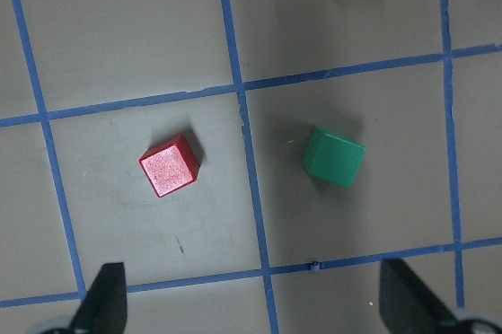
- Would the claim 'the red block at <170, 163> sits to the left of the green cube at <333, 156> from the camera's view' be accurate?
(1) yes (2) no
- (1) yes
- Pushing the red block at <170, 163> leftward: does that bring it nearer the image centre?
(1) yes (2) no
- (2) no
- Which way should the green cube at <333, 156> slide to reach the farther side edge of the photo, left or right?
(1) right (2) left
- (2) left
